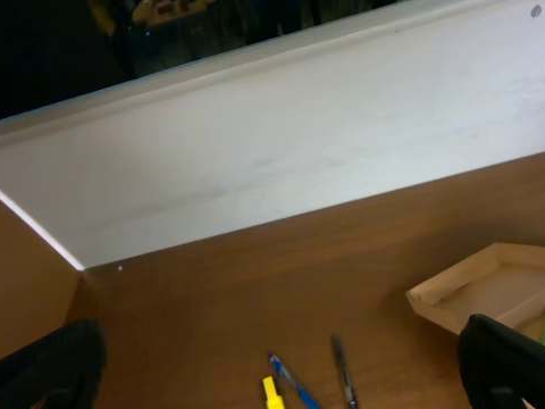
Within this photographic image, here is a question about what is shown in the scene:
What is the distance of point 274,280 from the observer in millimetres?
762

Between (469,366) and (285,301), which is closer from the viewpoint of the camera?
(469,366)

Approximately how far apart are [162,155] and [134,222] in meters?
0.20

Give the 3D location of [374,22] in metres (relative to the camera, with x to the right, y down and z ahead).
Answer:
(0.173, -0.309, 0.616)

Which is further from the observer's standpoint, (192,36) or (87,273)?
(87,273)

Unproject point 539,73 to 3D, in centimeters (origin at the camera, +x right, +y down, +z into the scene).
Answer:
(51.5, -25.3, 68.2)

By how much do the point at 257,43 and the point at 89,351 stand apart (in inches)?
25.60

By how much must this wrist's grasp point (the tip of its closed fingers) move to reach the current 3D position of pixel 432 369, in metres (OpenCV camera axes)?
(0.246, 0.224, 0.467)

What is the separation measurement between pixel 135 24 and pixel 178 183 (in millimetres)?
304

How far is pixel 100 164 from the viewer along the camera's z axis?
0.74 meters

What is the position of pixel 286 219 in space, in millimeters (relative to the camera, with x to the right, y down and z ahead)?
(34, 36, 872)

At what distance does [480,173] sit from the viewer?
2.685 feet

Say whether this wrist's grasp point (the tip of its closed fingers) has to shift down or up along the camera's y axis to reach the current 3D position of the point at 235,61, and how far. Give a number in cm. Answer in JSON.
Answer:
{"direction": "up", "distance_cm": 28.0}

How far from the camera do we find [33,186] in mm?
758

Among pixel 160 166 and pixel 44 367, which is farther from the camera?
pixel 160 166

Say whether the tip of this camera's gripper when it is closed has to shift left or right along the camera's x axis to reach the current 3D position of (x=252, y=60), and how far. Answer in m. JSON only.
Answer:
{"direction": "left", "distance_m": 0.036}

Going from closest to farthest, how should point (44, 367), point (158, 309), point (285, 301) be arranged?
1. point (44, 367)
2. point (285, 301)
3. point (158, 309)

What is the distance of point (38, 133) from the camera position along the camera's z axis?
0.69 m

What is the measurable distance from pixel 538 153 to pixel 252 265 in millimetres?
699

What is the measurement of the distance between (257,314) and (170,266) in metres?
0.26

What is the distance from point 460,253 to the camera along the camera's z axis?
2.259ft

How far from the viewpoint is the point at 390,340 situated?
61.2 cm

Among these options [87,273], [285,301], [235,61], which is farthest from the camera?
[87,273]

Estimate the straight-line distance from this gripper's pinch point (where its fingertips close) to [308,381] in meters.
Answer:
0.57

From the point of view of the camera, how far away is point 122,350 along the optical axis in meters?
0.74

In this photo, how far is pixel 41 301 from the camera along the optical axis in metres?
0.78

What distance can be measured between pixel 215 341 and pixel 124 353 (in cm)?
18.9
